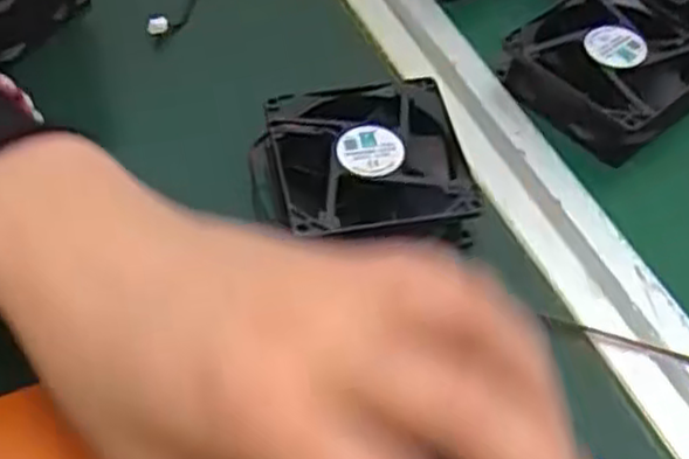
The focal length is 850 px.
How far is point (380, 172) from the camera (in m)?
0.355
